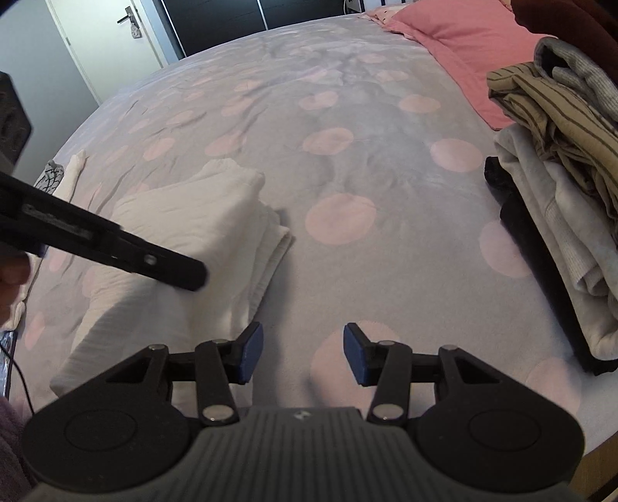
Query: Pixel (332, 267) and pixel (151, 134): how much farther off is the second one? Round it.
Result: 30 cm
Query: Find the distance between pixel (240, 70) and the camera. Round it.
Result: 71 cm
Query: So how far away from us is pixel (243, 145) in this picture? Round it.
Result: 42 cm
